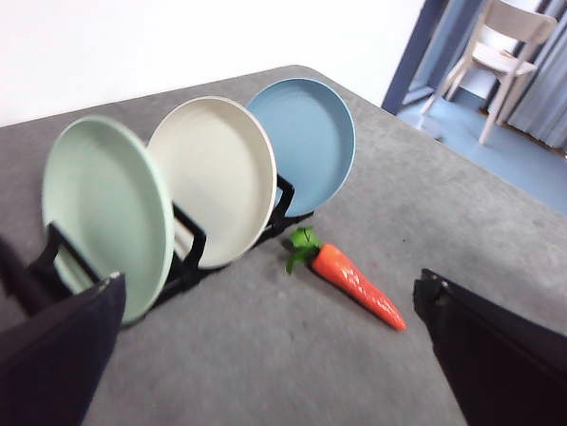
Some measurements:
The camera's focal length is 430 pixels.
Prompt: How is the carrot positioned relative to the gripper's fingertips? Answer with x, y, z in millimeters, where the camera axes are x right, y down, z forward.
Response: [73, 57, 421]

